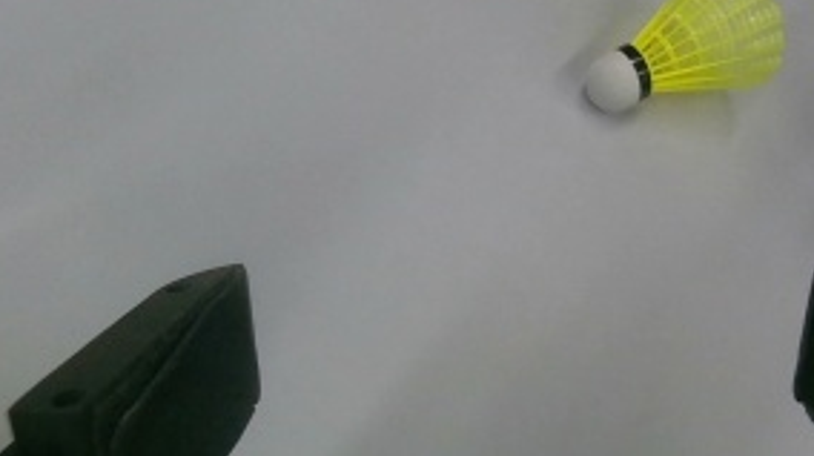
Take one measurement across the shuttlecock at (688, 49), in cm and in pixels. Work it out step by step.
Physical size: about 4.7 cm
Opposite edges: (654, 12), (724, 88)
Size in pixels = sqrt((724 - 654)^2 + (88 - 12)^2) = 103 px
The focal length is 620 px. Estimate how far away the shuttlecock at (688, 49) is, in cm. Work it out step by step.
Distance = focal length * physical size / size in pixels = 620 * 4.7 / 103 = 28.3 cm
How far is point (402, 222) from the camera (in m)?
0.25
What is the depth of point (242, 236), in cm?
22.7
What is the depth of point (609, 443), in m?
0.24
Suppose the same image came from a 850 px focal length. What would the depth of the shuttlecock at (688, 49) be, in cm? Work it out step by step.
Distance = focal length * physical size / size in pixels = 850 * 4.7 / 103 = 38.8 cm
